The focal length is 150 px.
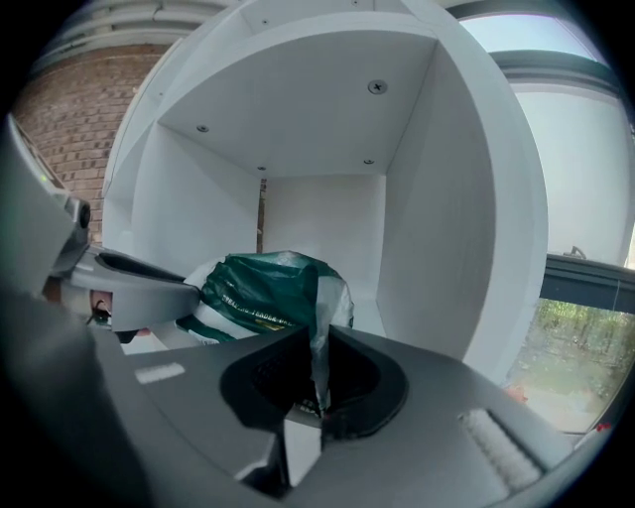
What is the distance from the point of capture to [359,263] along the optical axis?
0.881 ft

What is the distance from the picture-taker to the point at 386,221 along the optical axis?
231 mm

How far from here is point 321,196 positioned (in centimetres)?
27.3

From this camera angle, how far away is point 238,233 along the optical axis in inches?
9.82

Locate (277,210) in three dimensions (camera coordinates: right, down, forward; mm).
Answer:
(-86, -84, 296)

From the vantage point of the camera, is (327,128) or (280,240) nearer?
(327,128)

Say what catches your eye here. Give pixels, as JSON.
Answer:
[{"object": "pack", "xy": [262, 288]}]

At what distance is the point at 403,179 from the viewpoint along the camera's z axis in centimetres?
14.4

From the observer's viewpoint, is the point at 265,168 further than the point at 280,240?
No

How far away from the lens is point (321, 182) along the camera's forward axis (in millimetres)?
270

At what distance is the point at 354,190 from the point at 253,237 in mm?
218

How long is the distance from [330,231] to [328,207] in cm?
4.5

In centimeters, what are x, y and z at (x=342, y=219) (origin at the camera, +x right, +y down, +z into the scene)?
(4.3, -5.8, 26.8)

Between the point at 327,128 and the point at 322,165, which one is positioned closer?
the point at 327,128

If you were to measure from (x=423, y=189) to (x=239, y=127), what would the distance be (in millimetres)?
194

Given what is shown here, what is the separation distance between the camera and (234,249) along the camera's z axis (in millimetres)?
244

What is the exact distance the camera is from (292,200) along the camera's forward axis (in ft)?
0.941

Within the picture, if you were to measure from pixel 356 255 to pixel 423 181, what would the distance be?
0.604 feet
